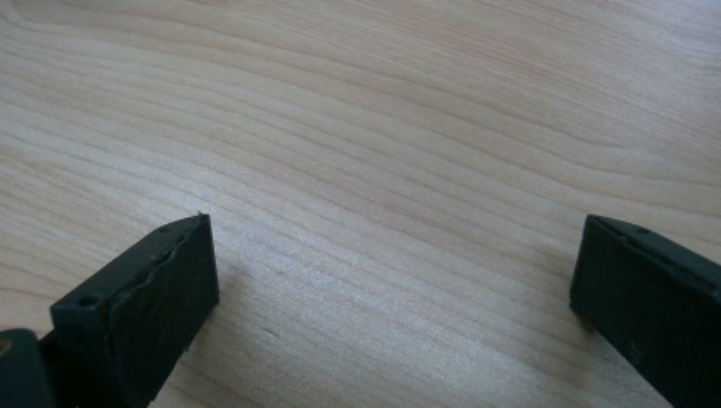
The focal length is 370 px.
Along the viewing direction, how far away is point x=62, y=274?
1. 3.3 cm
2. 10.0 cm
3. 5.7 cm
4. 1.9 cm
2. 10.0 cm
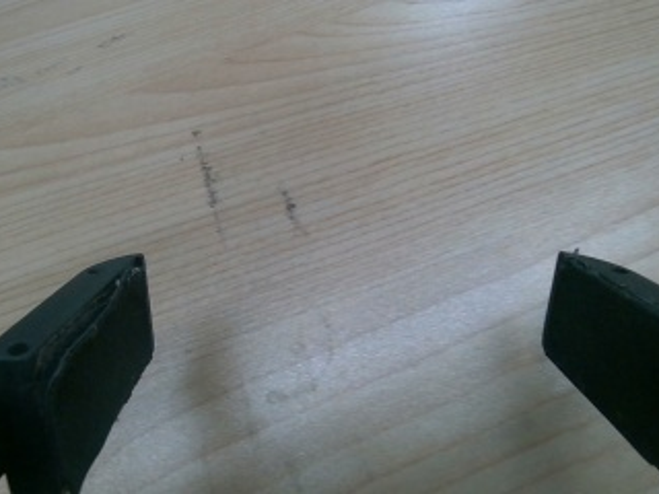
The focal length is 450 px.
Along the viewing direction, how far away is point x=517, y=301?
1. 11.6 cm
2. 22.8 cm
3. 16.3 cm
1. 11.6 cm
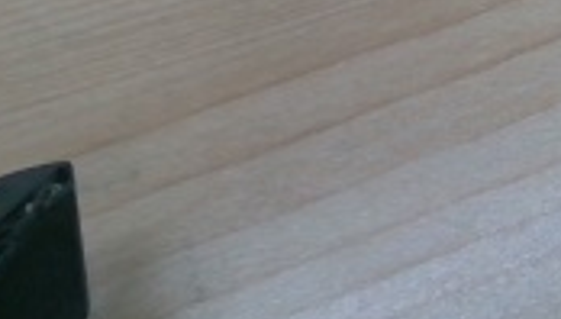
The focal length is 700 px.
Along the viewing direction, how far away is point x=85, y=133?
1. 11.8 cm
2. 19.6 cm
1. 11.8 cm
